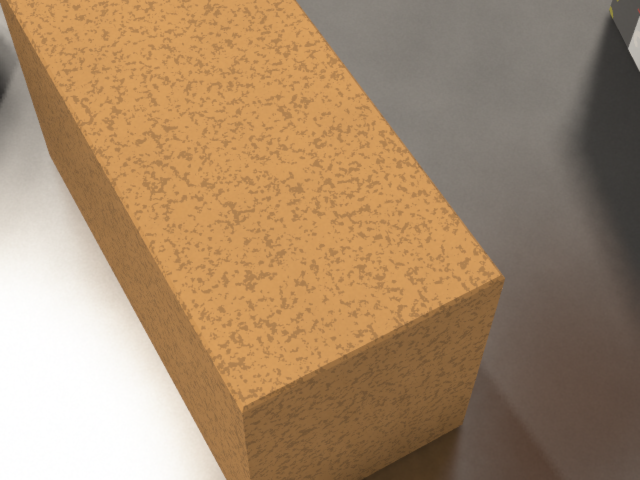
<question>Estimate the real-world distance between the surface at <594, 215> and the surface at <289, 149>. I need it in inches. Format: JSON</question>
<answer>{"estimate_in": 5.1}</answer>
<question>How much distance lies between the surface at <201, 193> and the surface at <487, 270>, point to point? I need it in inches. Format: JSON</question>
<answer>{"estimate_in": 2.6}</answer>
<question>Could you work out the distance between the surface at <177, 69> and the surface at <414, 181>? I need it in inches. Format: JSON</question>
<answer>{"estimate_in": 2.6}</answer>
<question>Quick one: depth of the surface at <201, 193>? I need it in inches. Format: JSON</question>
<answer>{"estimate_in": 10.2}</answer>
<question>Could you figure out which of the surface at <591, 147> and the surface at <177, 69> is farther away? Format: JSON</question>
<answer>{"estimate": "surface at <591, 147>"}</answer>
<question>please estimate depth for the surface at <289, 149>
I need it in inches. Format: JSON</question>
<answer>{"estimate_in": 10.5}</answer>
<question>depth of the surface at <414, 181>
I need it in inches. Format: JSON</question>
<answer>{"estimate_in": 10.3}</answer>
<question>Tell me the distance from the camera to the surface at <594, 215>. I need it in inches. Format: JSON</question>
<answer>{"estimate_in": 14.0}</answer>
